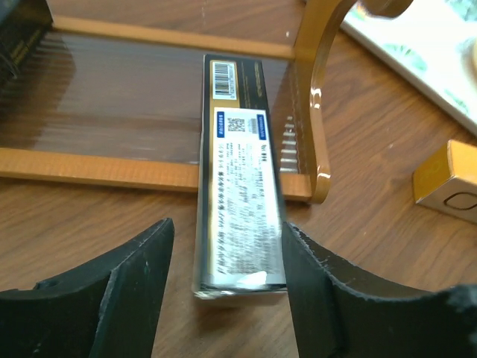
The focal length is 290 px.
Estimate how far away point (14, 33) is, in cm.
23.5
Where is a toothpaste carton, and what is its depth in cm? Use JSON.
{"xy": [240, 194], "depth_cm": 16.6}
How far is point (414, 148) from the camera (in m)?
0.30
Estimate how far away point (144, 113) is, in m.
0.27
